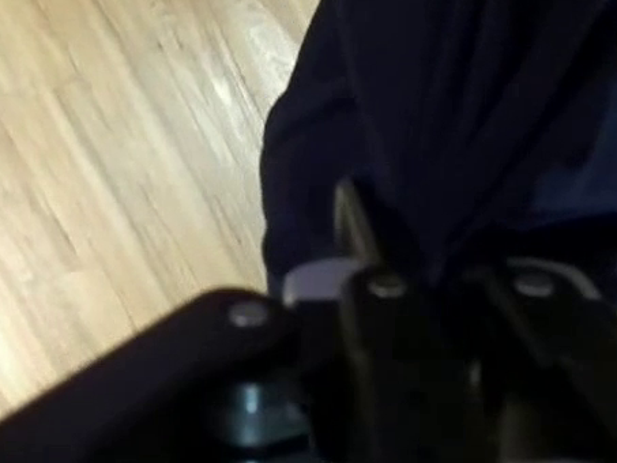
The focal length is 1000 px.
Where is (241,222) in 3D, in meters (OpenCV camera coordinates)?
(-0.124, -0.017, 1.823)

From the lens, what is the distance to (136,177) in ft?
6.028

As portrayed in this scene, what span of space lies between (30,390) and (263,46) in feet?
3.472

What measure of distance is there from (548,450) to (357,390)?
27 mm

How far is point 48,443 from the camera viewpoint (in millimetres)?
98

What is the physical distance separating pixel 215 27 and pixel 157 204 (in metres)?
0.390

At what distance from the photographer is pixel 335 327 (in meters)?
0.124

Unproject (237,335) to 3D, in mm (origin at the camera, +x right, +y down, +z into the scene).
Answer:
(-9, 12, 119)

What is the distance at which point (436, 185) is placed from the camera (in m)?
0.158

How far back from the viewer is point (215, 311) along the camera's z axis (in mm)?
121

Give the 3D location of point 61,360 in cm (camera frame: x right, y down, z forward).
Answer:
(-53.6, 27.8, 215.5)

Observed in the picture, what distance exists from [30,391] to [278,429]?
2230 millimetres

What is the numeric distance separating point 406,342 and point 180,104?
5.383 ft

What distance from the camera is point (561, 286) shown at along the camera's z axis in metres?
0.133

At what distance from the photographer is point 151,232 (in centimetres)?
189.4

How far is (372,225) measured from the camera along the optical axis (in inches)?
6.05

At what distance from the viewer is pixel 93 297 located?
6.660ft

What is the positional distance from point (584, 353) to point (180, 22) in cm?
158.7
